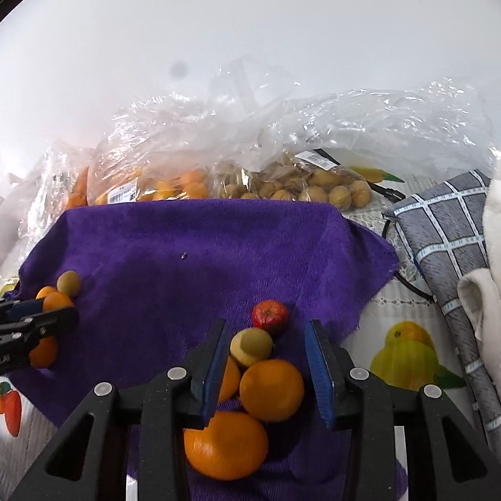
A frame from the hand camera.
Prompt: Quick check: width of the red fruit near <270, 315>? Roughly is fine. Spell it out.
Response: Two centimetres.

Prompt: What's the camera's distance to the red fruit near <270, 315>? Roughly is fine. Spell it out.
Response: Fifteen centimetres.

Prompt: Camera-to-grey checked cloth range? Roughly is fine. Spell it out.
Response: Sixteen centimetres.

